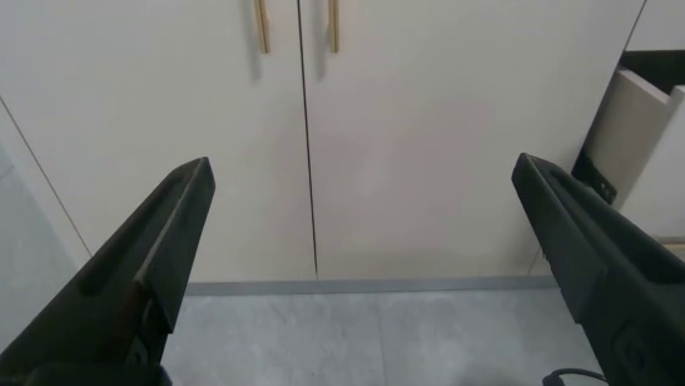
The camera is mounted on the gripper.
(1) Is it the case that pixel <534, 379> lies farther from the camera than the double cabinet doors near <306, 105>?
Solution: yes
(2) Which of pixel <30, 222> and pixel <127, 4> is at the front, depth-wise? Tell me briefly.
Solution: Pixel <127, 4> is closest.
(3) Is pixel <446, 94> at less than 360 millimeters from the camera?
Solution: no
(4) For this image, determine the depth of pixel <559, 322>. Tell me briefly.
Solution: Depth: 829 millimeters.
(5) please estimate depth for pixel <358, 300>
Tell me briefly.
Solution: Pixel <358, 300> sits about 872 millimeters away.
(6) In this photo, does pixel <204, 31> lie less than 300 millimeters from the point the shot was taken from?
Solution: no
(7) how far is it pixel <358, 300> to the double cabinet doors near <306, 105>
Tell me briefly.
Solution: roughly 480 millimeters
